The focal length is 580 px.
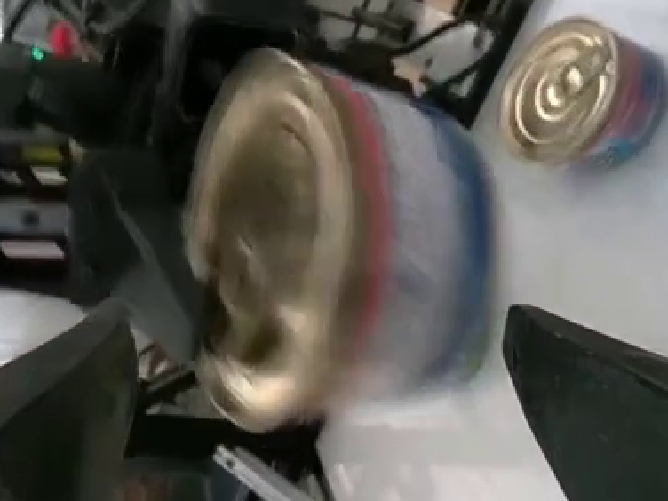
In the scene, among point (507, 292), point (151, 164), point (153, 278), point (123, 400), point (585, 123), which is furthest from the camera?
point (507, 292)

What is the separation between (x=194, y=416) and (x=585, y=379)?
53.1cm

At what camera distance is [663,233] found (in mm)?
314

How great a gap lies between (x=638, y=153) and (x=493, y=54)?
0.470ft

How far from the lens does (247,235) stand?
136 mm

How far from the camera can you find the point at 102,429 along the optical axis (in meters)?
0.085

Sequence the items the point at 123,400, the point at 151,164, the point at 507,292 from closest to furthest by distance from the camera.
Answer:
the point at 123,400 < the point at 151,164 < the point at 507,292

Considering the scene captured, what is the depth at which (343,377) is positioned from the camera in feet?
0.363

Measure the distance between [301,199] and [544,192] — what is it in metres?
0.307

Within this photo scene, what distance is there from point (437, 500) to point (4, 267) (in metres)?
0.356

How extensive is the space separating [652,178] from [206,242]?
0.270m

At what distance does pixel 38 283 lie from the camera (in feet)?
0.630

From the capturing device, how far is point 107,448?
0.088m

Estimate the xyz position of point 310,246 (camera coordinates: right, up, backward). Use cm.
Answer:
(-0.5, 0.1, -11.2)

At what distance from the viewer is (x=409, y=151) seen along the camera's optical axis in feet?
0.371

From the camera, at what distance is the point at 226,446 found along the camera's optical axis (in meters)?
0.577

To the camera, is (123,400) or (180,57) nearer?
(123,400)

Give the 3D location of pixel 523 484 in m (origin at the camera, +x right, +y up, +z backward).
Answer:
(0.114, -0.142, -0.370)

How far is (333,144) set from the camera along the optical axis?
106 millimetres

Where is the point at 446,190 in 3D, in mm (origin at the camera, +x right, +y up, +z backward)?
(21, 12, -114)

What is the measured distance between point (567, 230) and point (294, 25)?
0.236 meters

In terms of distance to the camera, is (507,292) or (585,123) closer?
(585,123)
